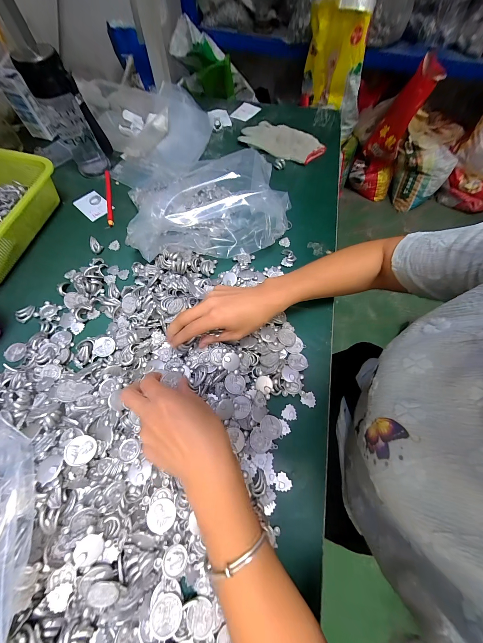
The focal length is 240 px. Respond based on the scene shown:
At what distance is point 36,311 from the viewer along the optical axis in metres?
0.38

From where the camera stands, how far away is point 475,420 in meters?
0.18

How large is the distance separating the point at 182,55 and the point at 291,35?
0.62m

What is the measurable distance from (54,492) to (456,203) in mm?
2168

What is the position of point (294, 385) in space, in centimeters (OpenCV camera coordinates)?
(7.5, 9.0, 33.7)

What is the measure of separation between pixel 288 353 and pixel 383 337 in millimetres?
1056

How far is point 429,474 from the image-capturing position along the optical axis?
0.599 feet

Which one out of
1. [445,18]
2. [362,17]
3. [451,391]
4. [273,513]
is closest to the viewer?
[451,391]

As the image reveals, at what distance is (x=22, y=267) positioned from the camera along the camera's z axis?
42.8cm

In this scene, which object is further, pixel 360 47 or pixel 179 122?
pixel 360 47

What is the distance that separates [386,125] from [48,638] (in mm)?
1807

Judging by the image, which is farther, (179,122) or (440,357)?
(179,122)

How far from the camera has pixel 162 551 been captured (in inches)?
9.75

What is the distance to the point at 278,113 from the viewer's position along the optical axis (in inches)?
24.16

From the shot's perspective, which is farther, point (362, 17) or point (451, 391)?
point (362, 17)

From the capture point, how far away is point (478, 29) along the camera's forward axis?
1.09 meters

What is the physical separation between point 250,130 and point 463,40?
144.4 cm

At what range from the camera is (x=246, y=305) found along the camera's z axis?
28.4 centimetres

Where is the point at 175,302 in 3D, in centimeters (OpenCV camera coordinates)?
(-9.7, -2.8, 35.0)

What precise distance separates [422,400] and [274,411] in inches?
6.78

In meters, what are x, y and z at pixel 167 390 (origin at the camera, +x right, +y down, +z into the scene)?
(-0.070, 0.066, 0.225)

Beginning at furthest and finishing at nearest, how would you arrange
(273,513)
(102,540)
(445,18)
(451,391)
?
1. (445,18)
2. (273,513)
3. (102,540)
4. (451,391)

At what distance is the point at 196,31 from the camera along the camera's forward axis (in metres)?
1.36
